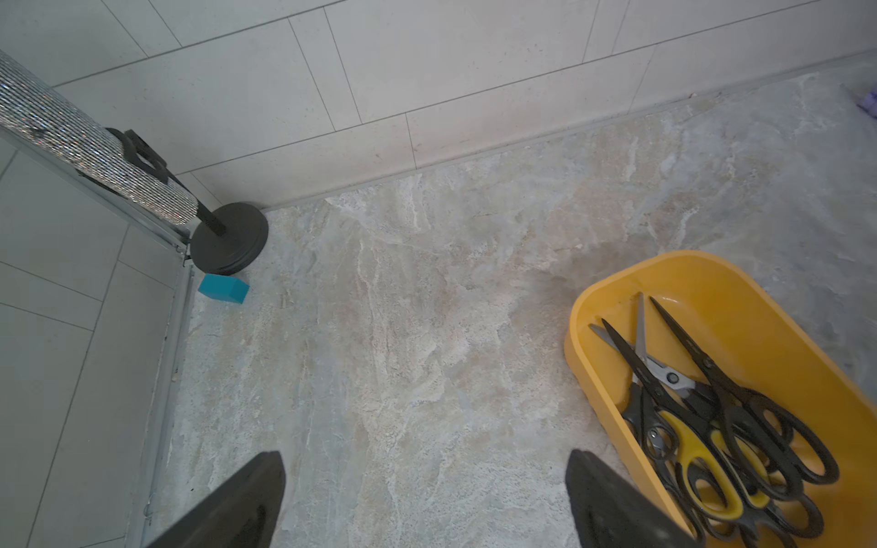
Tell me the distance from the camera to the teal block. In inches, please. Tell me briefly. Answer: About 15.4 inches.
Work out how far left or right the long scissors near (744, 406) is from the claw. In inches, please. Tell me briefly. Answer: Approximately 10.8 inches to the right.
How far do I shift left or right to line up with the teal block? In inches, please. Tell me briefly. Answer: Roughly 10.2 inches to the left.
